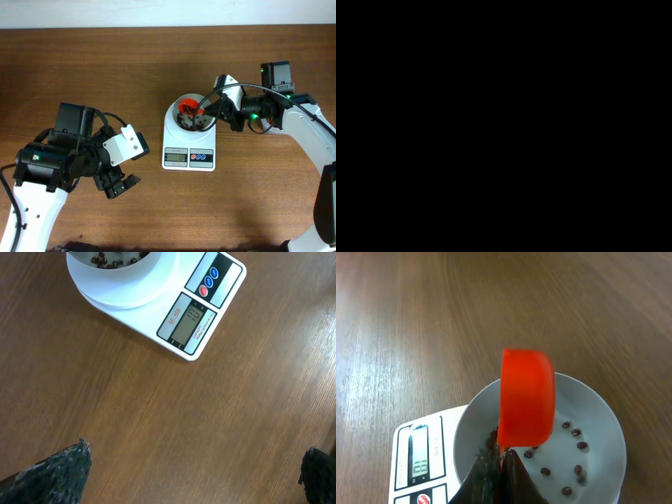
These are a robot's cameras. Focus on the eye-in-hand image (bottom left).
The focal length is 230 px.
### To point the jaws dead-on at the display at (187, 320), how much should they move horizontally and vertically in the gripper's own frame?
1.6 centimeters to the left, 0.9 centimeters up

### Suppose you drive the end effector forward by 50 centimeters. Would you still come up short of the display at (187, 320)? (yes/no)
no

